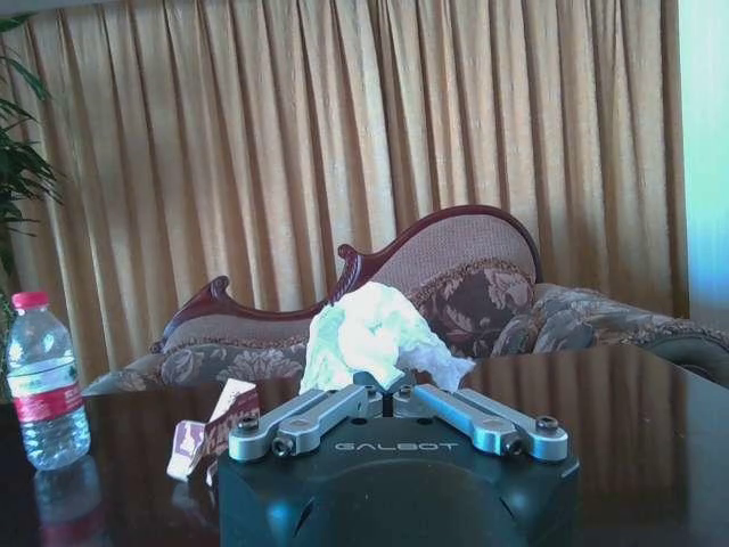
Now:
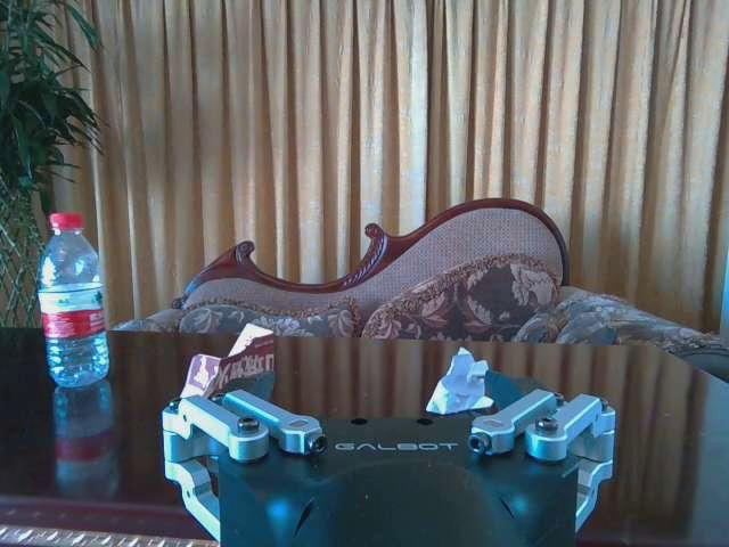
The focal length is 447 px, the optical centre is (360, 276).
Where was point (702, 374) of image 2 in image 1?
[680, 372]
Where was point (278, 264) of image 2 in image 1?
[255, 295]
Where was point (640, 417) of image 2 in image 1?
[628, 425]
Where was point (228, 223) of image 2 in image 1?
[198, 259]
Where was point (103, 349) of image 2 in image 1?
[82, 424]
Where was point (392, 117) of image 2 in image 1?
[351, 136]
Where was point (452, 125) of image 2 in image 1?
[411, 138]
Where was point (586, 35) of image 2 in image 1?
[527, 39]
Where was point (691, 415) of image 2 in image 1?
[676, 416]
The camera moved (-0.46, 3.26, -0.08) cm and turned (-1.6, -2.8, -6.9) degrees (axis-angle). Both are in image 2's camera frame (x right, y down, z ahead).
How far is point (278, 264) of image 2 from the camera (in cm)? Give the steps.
Match in image 1: (255, 295)
Lens distortion: small
Corrected for the turn = (255, 295) rotated by (1.6, 2.8, 6.9) degrees = (277, 271)
Parallax in y = 271 − 264 = 7 px, too small to triangulate
Estimated depth ≈ 248.9 cm
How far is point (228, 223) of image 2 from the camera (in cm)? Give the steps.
Match in image 1: (198, 259)
Lens distortion: small
Corrected for the turn = (198, 259) rotated by (1.6, 2.8, 6.9) degrees = (226, 229)
Parallax in y = 229 − 223 = 6 px, too small to triangulate
Estimated depth ≈ 251.7 cm
